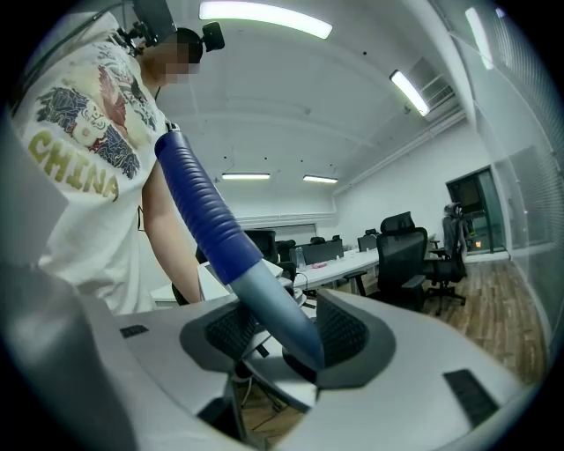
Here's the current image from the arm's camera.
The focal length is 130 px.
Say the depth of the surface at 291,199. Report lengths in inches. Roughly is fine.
Its depth is about 187 in.

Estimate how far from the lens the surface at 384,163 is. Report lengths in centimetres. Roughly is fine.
Its depth is about 301 cm.

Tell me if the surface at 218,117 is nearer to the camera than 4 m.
Yep.

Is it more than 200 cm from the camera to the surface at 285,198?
Yep.

